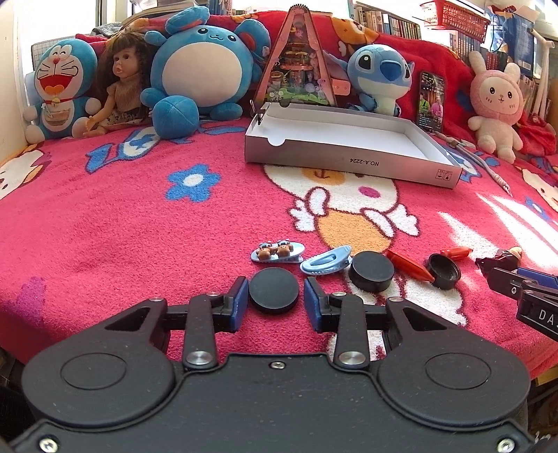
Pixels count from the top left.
Work out how far the spot at (351, 71) is from the camera's viewpoint.
a: 284mm
b: 176mm
c: 460mm
Answer:
c: 460mm
The spot at (358, 202) is how far from the camera?
a: 261mm
b: 529mm
Answer:
a: 261mm
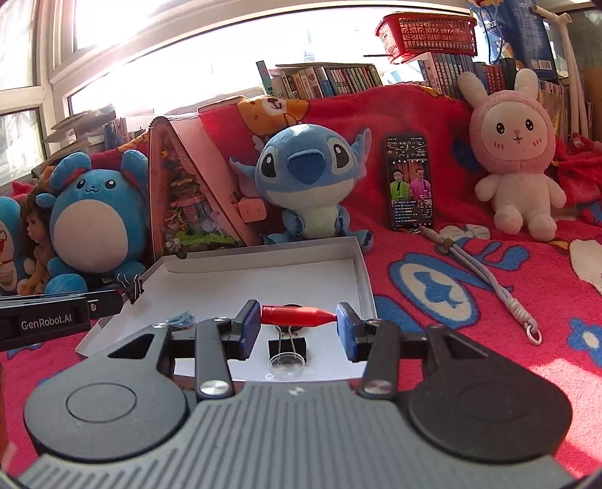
Work out how far the spot at (525, 229) is from the camera's viewpoint.
a: 342mm
b: 709mm
Answer:
a: 342mm
The spot at (202, 361) is how far from the camera?
a: 29mm
b: 67mm
c: 44mm
Answer:
b: 67mm
